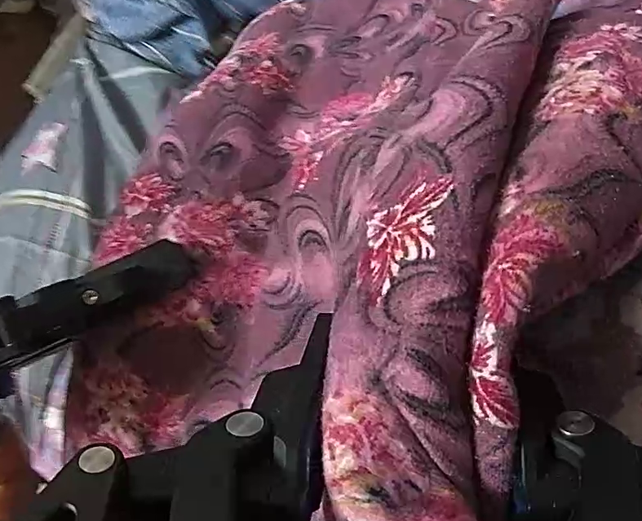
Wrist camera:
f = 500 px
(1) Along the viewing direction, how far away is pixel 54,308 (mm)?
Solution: 148
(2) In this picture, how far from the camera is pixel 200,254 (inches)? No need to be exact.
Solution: 8
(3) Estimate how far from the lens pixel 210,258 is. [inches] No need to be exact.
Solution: 7
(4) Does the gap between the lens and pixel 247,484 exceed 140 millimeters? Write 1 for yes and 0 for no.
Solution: 0
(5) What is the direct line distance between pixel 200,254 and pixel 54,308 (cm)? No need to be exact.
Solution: 6
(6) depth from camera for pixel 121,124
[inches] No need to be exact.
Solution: 20
